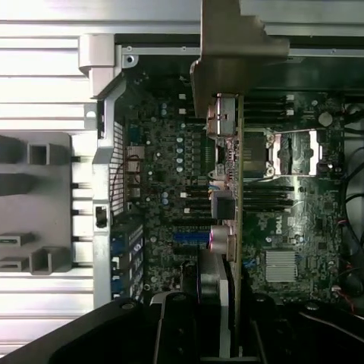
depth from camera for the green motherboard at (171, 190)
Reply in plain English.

Measured from the camera, the green motherboard at (171, 190) is 42.5 cm away.

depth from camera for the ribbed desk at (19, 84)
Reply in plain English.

Measured from the camera, the ribbed desk at (19, 84) is 45.8 cm away.

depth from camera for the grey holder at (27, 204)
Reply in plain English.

Measured from the camera, the grey holder at (27, 204) is 45.5 cm away.

